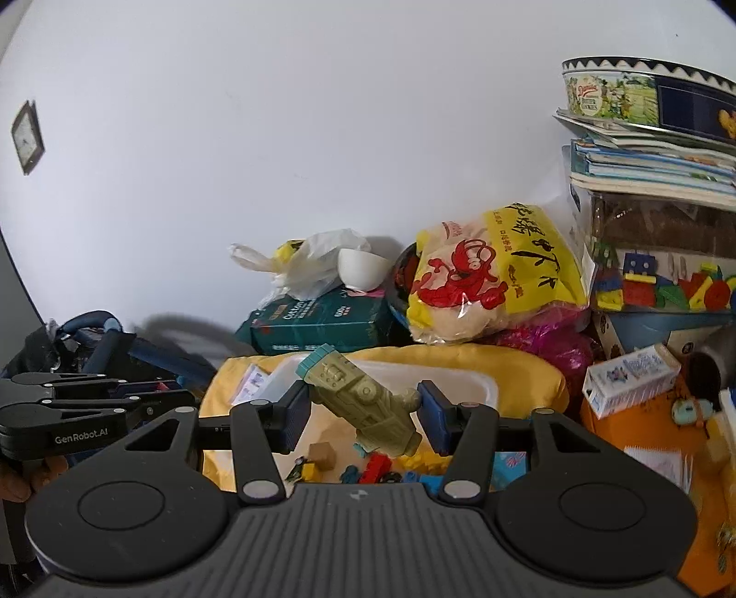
the surface at (159,254) to the surface at (497,82) dist (cm) = 94.9
distance the surface at (352,42) to the surface at (647,178) (cm) = 50.8
Euclidean the olive-green toy near (368,404)–the surface at (112,256) (cm) = 120.9
